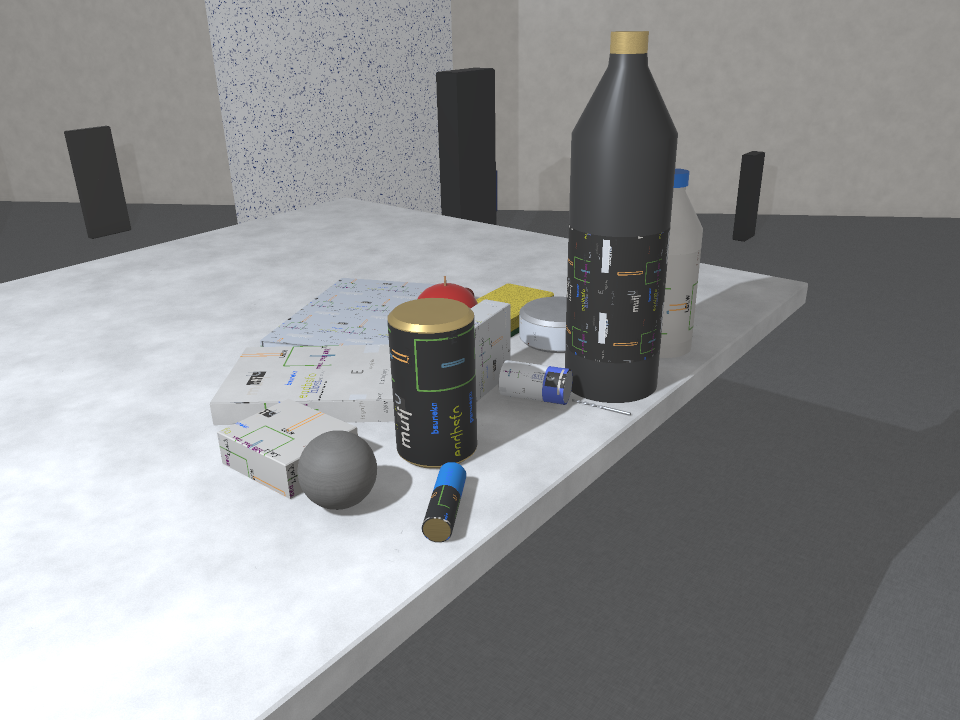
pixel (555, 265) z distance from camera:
43.0 in
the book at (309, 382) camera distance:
28.2 in
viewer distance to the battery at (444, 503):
21.3 in
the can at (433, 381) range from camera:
23.0 in
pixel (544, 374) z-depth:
27.6 in
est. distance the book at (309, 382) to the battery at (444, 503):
9.2 in
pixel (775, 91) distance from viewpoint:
143.3 in
